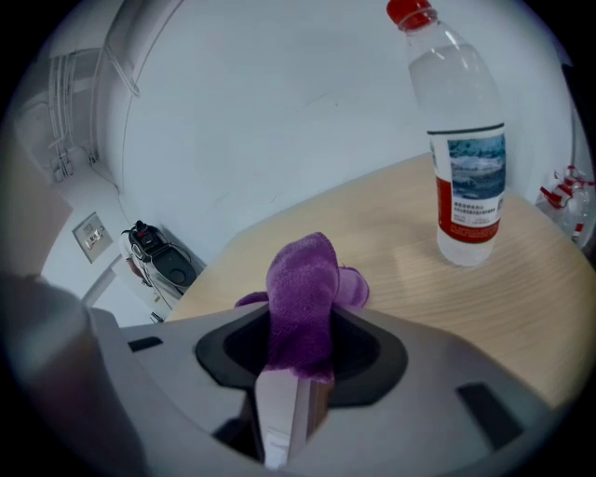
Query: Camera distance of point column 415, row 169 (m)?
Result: Maybe 0.301m.
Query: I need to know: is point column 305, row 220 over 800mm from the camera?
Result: no
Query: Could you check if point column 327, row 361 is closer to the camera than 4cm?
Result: no
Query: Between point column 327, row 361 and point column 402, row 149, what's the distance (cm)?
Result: The distance is about 58.4cm.
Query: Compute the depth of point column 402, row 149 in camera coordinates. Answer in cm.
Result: About 37.2cm.
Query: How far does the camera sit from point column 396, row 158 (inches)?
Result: About 15.8in.
